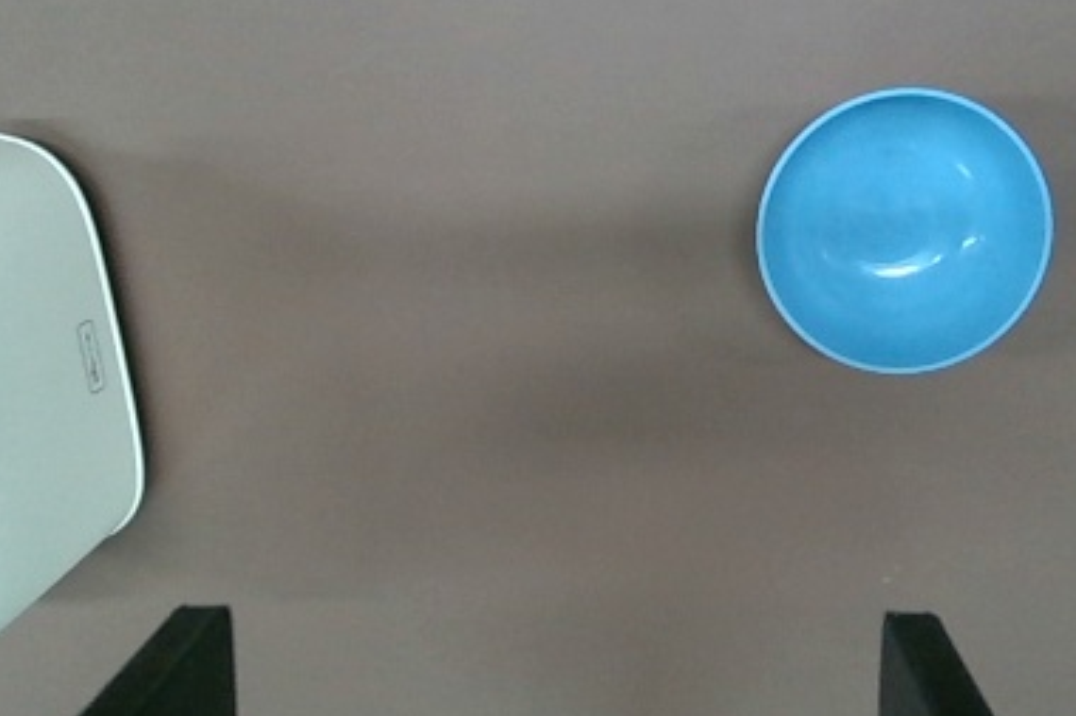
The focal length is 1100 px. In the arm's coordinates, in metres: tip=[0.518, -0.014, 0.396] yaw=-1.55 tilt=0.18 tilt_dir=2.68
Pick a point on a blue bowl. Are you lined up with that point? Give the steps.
Blue bowl: at (901, 230)
Going straight down, the gripper lands at: (678, 147)
Error right in the image ≈ 0.110 m
Error up in the image ≈ -0.041 m
Image right, in the arm's axes = (cos(yaw), sin(yaw)) = (cos(-1.55), sin(-1.55)) = (0.021, -1.000)
Image up, in the arm's axes = (-sin(yaw), cos(yaw)) = (1.000, 0.021)
Move = error right × image right + error up × image up = 0.110 × (0.021, -1.000) + (-0.041) × (1.000, 0.021) = (-0.039, -0.111) m
New position = tip + move = (0.518, -0.014) + (-0.039, -0.111) = (0.479, -0.125) m
Length of the move = √((-0.039)² + (-0.111)²) = 0.118 m
Lined up (within 0.02 m)? 0.118 ≥ 0.02, so no
